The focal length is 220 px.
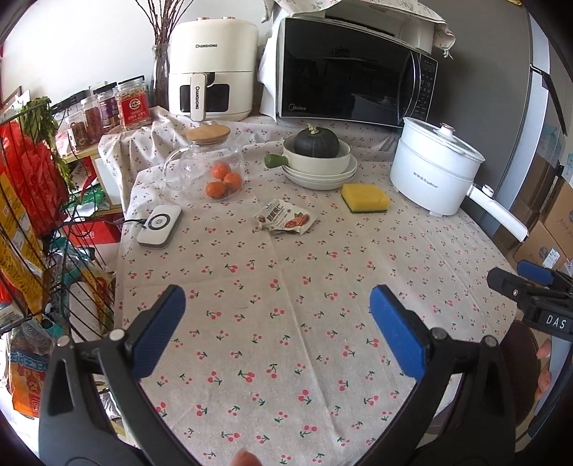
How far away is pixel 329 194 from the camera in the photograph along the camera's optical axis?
453mm

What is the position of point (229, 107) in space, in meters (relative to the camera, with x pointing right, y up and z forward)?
(-0.120, 0.296, 0.488)

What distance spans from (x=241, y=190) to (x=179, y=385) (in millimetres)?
362

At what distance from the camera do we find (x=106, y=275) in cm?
30.4

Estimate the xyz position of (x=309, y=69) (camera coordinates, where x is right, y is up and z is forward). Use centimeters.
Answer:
(6.9, 33.5, 38.3)

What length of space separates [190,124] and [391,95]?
1.718 ft

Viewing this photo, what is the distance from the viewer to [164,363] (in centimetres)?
18.8

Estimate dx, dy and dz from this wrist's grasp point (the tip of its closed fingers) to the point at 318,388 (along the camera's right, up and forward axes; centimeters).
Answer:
(4.5, -13.8, 5.4)

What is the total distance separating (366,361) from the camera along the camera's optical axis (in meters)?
0.206

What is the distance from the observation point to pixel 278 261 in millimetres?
314

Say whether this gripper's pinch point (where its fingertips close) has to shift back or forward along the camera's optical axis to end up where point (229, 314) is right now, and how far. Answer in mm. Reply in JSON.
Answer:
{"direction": "forward", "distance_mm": 118}

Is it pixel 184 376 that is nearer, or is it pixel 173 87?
pixel 184 376

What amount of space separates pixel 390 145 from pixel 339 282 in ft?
1.675

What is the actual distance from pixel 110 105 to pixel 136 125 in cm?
18.9

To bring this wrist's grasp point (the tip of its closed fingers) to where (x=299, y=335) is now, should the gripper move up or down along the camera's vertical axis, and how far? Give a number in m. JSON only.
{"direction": "down", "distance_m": 0.093}

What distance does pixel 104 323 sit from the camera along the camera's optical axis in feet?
0.737

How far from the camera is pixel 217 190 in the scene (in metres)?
0.401

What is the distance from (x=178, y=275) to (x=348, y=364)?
0.249 metres

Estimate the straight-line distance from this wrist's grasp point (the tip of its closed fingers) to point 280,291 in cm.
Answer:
15.6

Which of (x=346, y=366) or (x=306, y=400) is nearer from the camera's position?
(x=306, y=400)

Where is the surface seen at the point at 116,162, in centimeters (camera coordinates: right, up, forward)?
(-40.8, 15.9, 43.6)

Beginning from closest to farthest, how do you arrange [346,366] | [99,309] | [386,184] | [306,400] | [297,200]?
[306,400] < [346,366] < [99,309] < [297,200] < [386,184]

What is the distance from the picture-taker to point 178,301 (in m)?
0.098

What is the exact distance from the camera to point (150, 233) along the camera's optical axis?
0.318 m

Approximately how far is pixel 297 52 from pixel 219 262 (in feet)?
1.416

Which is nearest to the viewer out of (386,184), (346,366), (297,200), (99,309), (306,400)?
(306,400)

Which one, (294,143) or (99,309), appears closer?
(99,309)
